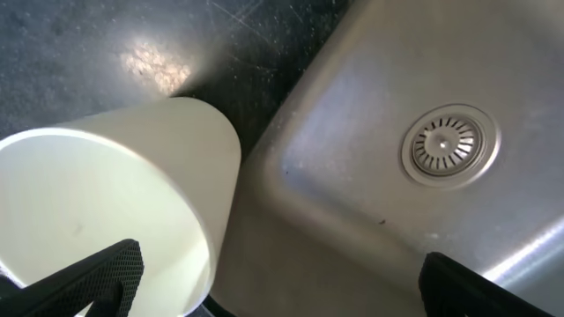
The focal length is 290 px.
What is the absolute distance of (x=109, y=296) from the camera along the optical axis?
0.081m

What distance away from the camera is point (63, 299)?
6.4cm

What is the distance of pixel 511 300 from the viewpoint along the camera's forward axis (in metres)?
0.065

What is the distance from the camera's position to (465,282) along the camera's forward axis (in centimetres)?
7.5

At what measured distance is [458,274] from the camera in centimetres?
7.9

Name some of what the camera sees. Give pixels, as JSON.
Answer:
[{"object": "white cup", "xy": [115, 202]}]

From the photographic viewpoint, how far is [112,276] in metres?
0.081
